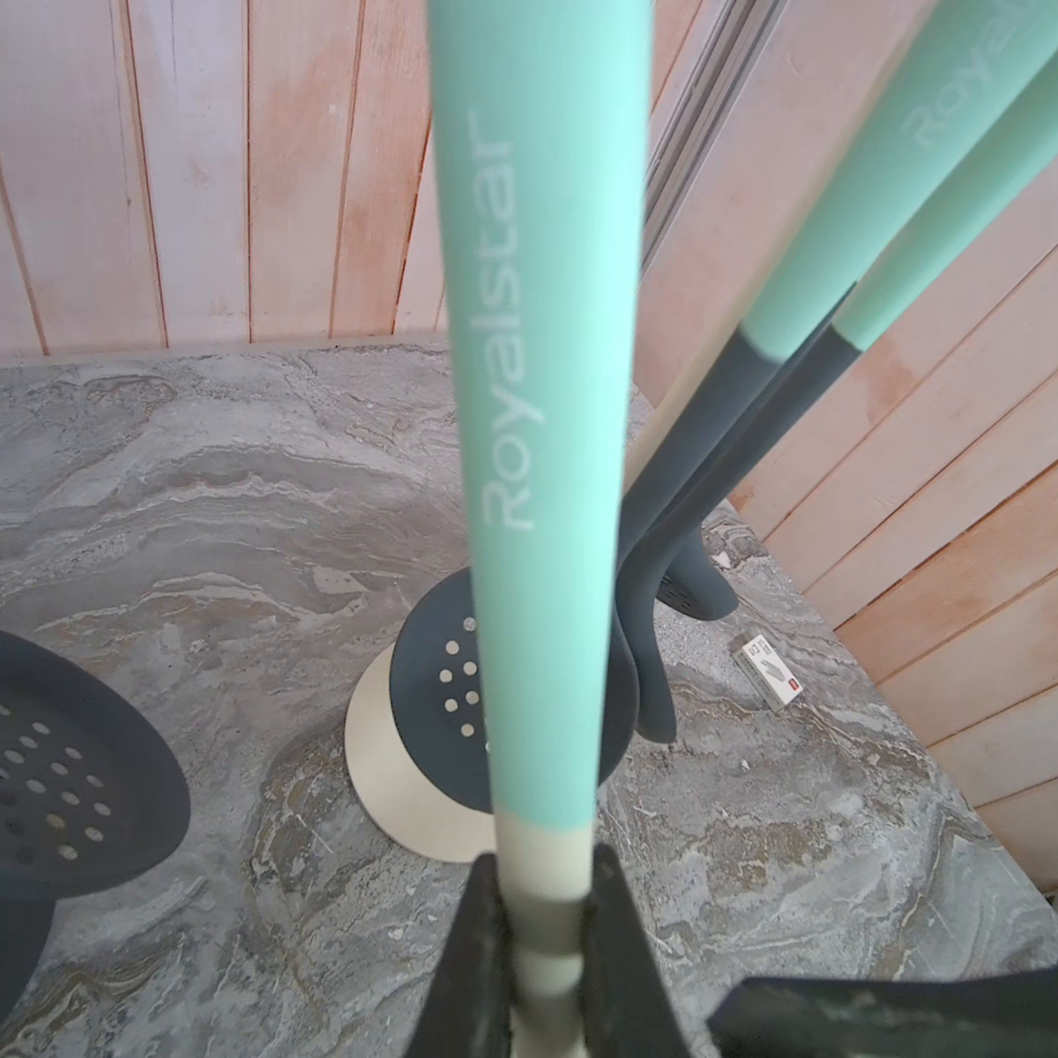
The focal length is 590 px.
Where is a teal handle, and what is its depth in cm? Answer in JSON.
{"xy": [980, 49], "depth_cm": 9.6}
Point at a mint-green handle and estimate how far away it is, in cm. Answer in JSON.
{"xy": [540, 71], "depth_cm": 3.4}
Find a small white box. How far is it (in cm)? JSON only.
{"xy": [757, 659], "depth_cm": 49.3}
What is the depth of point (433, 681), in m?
0.252
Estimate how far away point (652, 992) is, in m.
0.066
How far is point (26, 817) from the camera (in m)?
0.168
